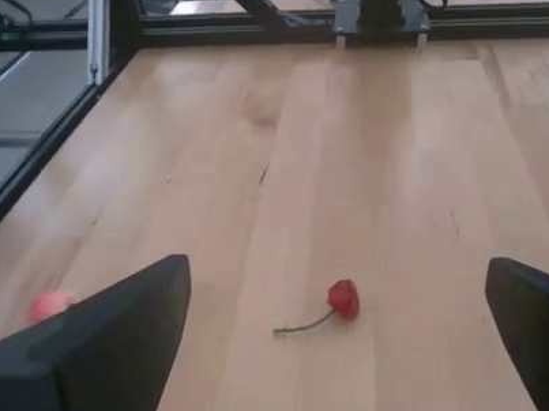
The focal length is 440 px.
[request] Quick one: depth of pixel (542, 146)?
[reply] 40.1 centimeters.
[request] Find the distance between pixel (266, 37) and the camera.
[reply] 62.3 centimeters.
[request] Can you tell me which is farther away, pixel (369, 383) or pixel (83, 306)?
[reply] Pixel (369, 383).
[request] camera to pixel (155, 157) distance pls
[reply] 45.4 centimeters.
